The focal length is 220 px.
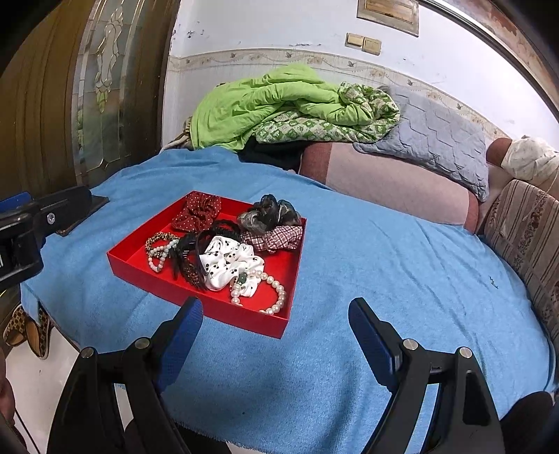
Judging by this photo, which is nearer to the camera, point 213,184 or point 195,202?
point 195,202

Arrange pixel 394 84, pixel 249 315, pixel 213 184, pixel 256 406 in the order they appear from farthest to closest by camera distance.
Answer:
pixel 394 84 → pixel 213 184 → pixel 249 315 → pixel 256 406

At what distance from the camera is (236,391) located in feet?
0.517

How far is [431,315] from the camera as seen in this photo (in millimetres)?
259

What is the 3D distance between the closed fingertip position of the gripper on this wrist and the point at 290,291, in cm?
12.0

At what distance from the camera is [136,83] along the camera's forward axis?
0.688 m

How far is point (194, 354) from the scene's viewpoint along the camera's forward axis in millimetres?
180

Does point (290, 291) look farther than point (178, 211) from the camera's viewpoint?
No

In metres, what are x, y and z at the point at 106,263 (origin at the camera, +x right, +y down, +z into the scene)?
(-0.244, 0.033, 0.239)

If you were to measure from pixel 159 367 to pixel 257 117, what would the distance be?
0.832 meters

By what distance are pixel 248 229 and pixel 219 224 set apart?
0.238 feet

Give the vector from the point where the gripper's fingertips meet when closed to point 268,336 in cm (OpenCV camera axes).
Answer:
(-0.8, 6.5, 8.2)

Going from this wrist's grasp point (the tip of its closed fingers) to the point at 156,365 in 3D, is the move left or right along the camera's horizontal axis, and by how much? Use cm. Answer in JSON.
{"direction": "left", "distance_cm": 4.4}

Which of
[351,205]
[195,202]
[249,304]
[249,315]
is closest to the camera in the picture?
[249,315]

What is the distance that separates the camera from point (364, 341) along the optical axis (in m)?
0.087

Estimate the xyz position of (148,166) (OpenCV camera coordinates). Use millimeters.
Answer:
(-417, -244, 585)

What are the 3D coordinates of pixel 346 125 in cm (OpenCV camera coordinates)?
(25.4, -41.3, 65.9)

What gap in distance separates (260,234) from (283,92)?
2.113 ft

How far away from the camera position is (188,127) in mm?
779

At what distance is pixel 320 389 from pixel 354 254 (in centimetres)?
26.4

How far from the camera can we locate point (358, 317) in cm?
9.6

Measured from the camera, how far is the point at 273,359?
190mm

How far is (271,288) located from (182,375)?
0.152 meters

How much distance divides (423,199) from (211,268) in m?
0.769

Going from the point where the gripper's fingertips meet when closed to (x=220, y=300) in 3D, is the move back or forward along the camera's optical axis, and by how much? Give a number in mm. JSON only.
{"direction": "forward", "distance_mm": 68}

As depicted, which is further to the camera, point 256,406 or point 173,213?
point 173,213

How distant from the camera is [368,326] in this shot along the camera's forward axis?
85 mm
